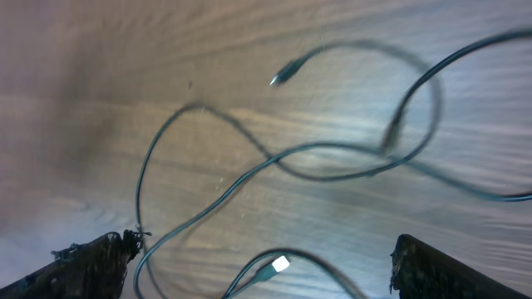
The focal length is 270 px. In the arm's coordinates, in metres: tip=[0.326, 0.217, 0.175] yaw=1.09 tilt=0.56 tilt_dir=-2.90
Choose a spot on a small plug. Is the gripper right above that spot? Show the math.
Small plug: at (291, 69)
Going straight down, the gripper lands at: (337, 181)
Error right in the image ≈ -0.048 m
Error up in the image ≈ 0.114 m
Image right, in the arm's axes = (cos(yaw), sin(yaw)) = (cos(1.09), sin(1.09)) = (0.462, 0.887)
Image up, in the arm's axes = (-sin(yaw), cos(yaw)) = (-0.887, 0.462)
Move = error right × image right + error up × image up = -0.048 × (0.462, 0.887) + 0.114 × (-0.887, 0.462) = (-0.123, 0.010) m
New position = tip + move = (0.326, 0.217) + (-0.123, 0.010) = (0.203, 0.227) m
Distance to move = √((-0.123)² + 0.010²) = 0.123 m
Lined up (within 0.02 m)? 0.123 ≥ 0.02, so no
